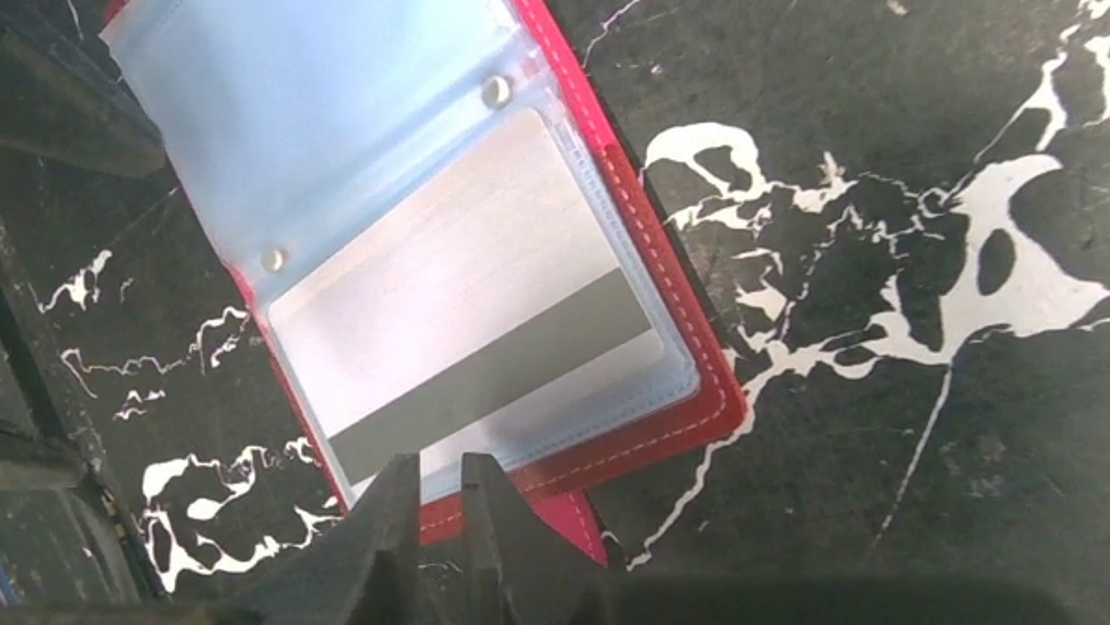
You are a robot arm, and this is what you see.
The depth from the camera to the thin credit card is 6.6 inches.
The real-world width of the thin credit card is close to 2.3 inches.
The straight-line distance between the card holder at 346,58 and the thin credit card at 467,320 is 2.4 inches.
